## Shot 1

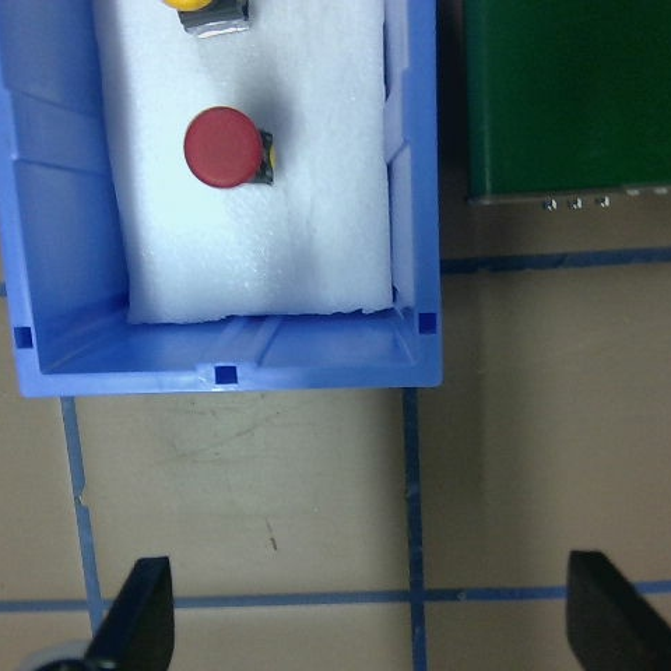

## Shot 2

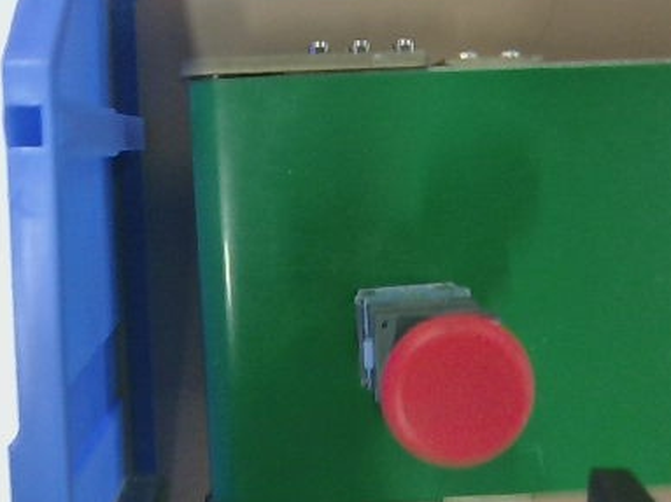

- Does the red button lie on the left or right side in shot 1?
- left
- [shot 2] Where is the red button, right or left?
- right
